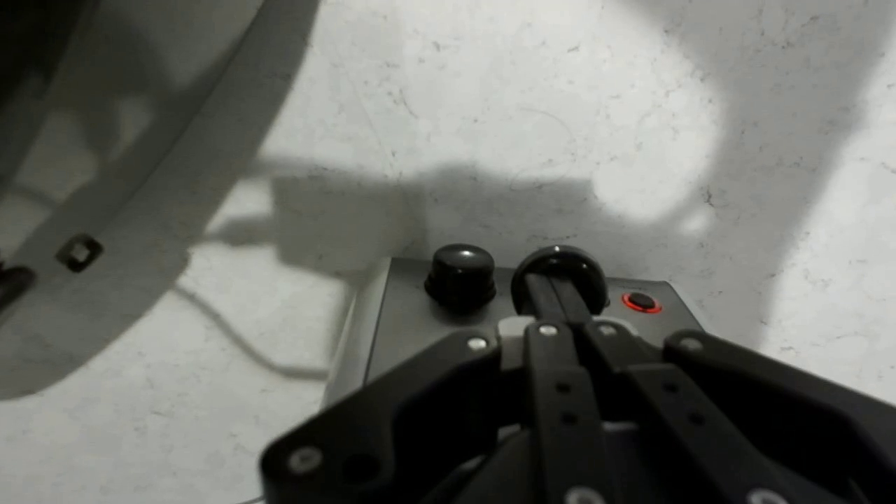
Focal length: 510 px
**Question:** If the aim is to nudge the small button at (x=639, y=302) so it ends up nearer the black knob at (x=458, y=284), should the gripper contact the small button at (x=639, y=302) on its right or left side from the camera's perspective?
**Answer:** Right

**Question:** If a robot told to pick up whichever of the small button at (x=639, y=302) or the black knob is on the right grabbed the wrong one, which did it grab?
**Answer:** The black knob

